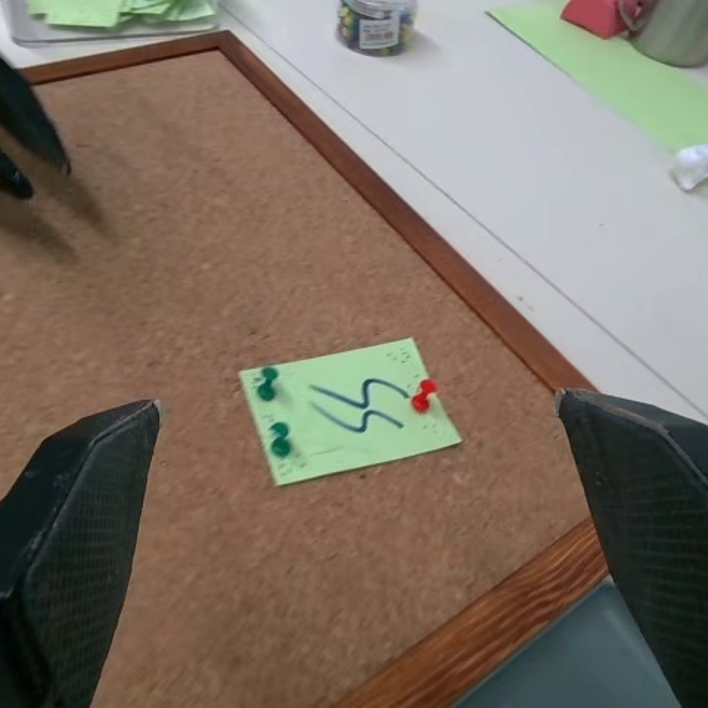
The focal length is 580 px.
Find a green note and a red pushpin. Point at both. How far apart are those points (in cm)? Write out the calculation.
Green note: at (350, 416), depth ≈ 22.7 cm
Red pushpin: at (428, 387), depth ≈ 22.4 cm
Offset in the image plane ≈ 3.2 cm
Depth offset = 22.7 - 22.4 = 0.3 cm
Total distance = √(offset in the image plane² + depth offset²) = √(3.2² + 0.3²) = 3.2 cm
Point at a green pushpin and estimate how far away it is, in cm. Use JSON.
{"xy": [269, 372], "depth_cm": 22.3}
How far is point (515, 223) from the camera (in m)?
0.330
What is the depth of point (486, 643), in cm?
18.1
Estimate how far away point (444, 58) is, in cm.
43.5
